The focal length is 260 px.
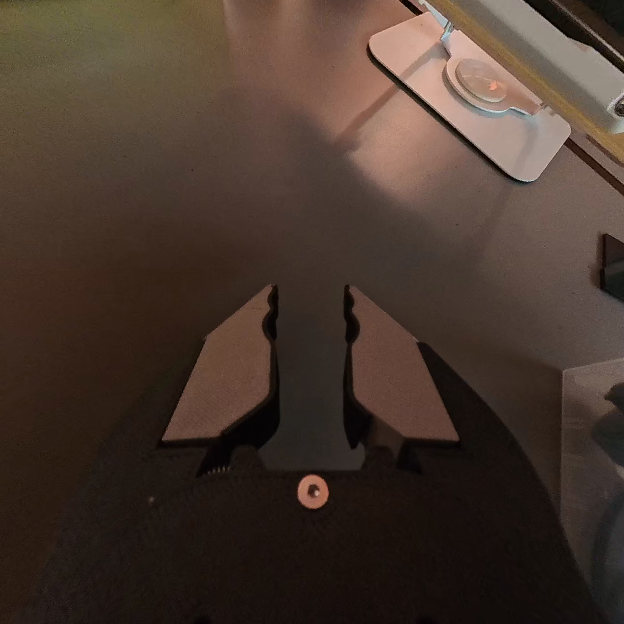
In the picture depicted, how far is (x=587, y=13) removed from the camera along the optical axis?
0.158m

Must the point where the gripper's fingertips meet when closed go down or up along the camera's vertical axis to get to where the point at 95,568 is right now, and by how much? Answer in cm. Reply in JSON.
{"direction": "down", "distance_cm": 5.4}

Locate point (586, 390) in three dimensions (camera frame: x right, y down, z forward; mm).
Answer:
(185, 53, 177)

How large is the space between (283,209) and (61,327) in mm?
144

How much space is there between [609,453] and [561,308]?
11.5 cm

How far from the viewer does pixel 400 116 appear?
0.823 feet

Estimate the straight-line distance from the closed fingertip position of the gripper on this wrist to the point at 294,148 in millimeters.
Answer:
128

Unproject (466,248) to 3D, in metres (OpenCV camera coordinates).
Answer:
(0.127, -0.052, 0.216)

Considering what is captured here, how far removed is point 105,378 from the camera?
0.130m

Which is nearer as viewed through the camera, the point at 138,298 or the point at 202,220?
the point at 138,298

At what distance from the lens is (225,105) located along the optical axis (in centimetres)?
20.5

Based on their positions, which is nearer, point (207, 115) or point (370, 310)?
point (370, 310)

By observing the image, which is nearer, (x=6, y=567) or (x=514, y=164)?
(x=6, y=567)

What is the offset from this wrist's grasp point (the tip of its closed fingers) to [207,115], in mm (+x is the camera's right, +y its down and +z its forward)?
(-78, -134, 44)

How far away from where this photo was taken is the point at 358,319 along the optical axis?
10.5cm

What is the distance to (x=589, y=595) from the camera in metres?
0.042

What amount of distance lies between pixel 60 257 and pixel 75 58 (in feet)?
0.523

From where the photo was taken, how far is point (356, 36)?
27.5cm

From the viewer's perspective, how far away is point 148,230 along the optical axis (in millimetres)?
159

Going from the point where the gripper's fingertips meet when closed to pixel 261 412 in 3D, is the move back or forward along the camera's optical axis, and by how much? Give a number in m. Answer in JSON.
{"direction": "back", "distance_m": 0.084}

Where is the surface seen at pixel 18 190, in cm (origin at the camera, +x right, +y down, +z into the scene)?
(-16.6, -6.9, 14.8)

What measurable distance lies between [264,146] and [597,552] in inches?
12.78

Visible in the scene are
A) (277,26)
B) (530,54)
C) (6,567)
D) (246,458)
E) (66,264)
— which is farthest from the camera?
(277,26)

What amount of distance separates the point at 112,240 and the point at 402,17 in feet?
1.353

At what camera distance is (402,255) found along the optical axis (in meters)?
0.198

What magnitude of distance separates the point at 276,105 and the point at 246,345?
22.3 cm

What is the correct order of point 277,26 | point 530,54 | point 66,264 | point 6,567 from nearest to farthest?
point 6,567 → point 66,264 → point 530,54 → point 277,26
